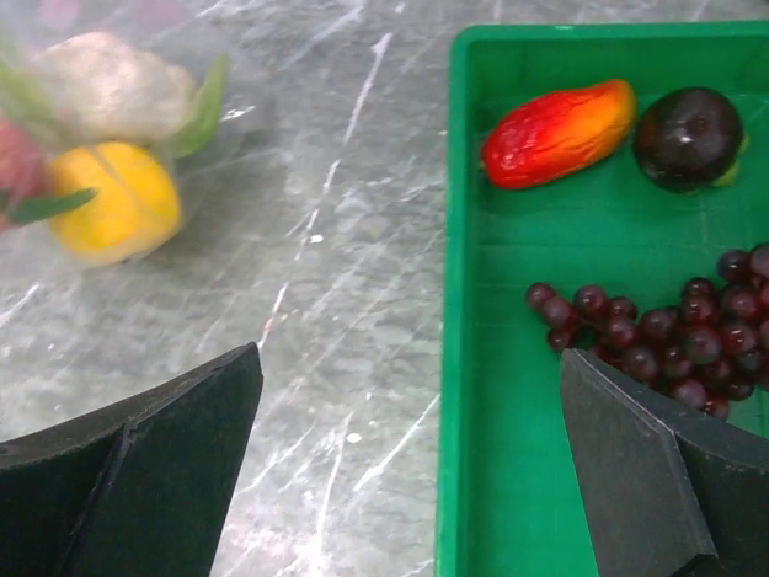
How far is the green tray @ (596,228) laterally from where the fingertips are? right: 119 millimetres
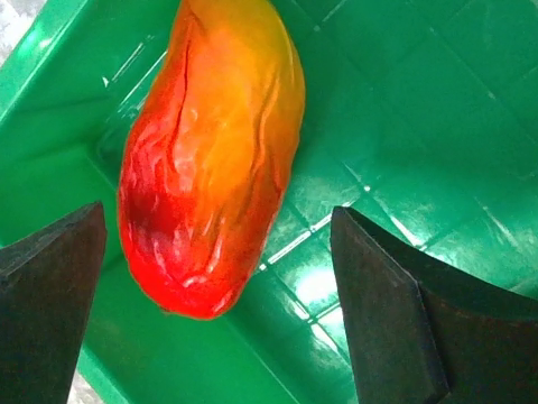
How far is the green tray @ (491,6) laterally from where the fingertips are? right: 82 millimetres
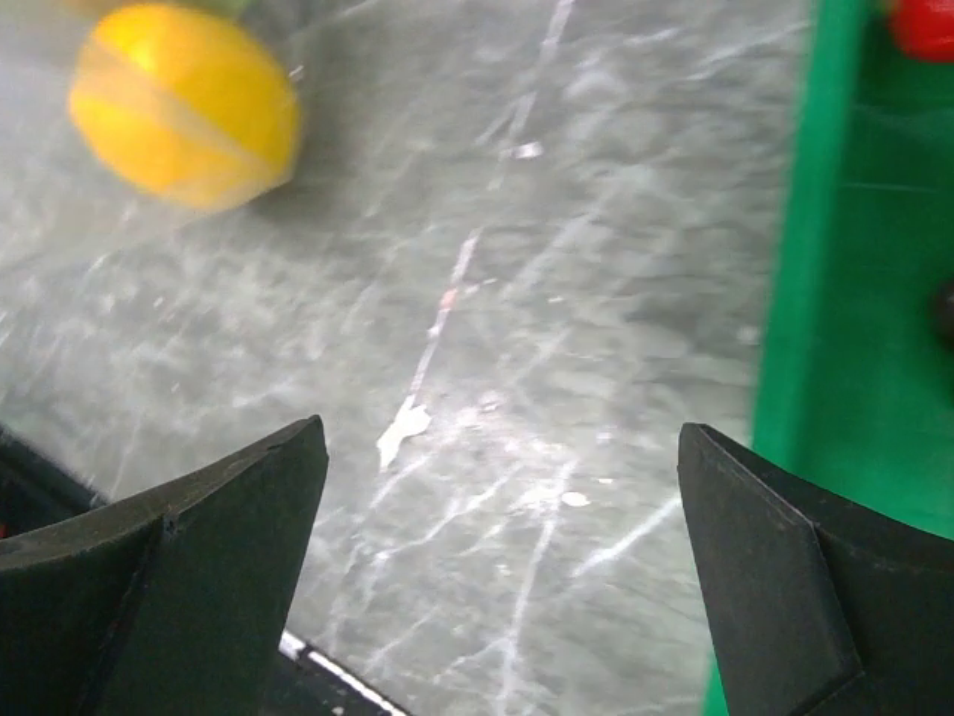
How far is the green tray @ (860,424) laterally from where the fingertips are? right: 123 millimetres
